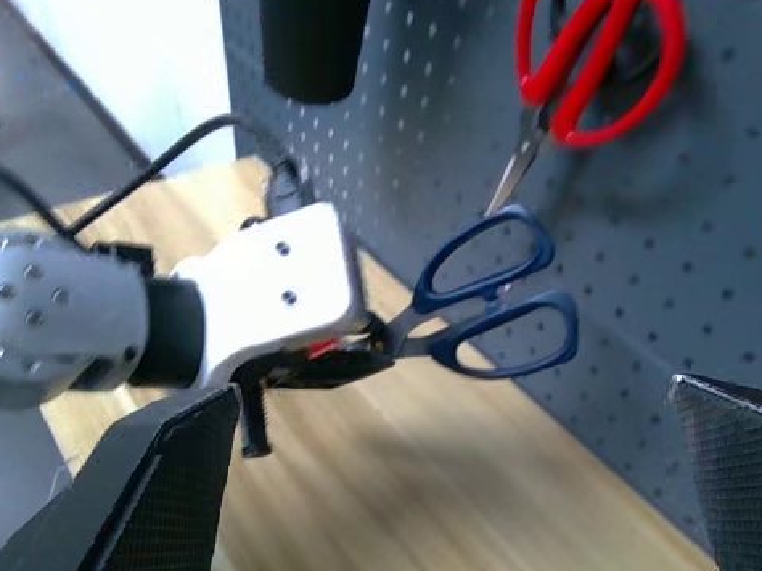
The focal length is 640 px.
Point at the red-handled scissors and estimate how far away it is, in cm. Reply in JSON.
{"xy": [610, 5], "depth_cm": 26.4}
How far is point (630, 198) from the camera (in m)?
0.324
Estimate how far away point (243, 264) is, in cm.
25.2
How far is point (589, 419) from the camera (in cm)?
42.7
